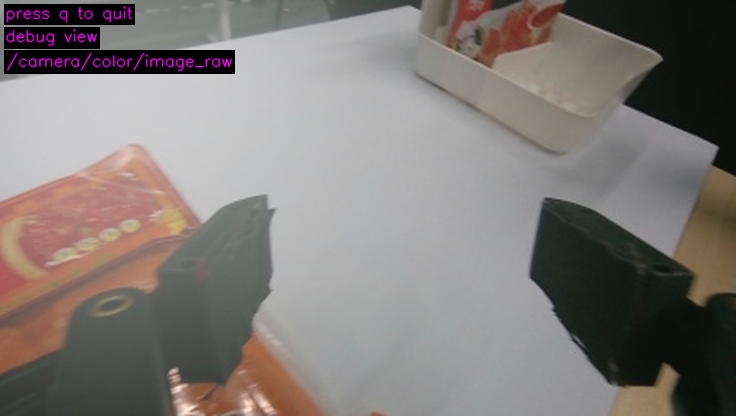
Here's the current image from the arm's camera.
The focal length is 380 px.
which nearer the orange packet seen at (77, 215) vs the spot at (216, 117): orange packet seen at (77, 215)
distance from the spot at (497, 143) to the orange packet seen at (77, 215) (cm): 35.6
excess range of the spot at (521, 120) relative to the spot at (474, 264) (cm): 12.4
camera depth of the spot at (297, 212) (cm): 27.5
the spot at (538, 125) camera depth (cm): 37.9
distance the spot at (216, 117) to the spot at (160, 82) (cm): 8.2
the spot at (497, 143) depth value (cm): 38.8
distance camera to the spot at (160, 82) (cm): 36.8
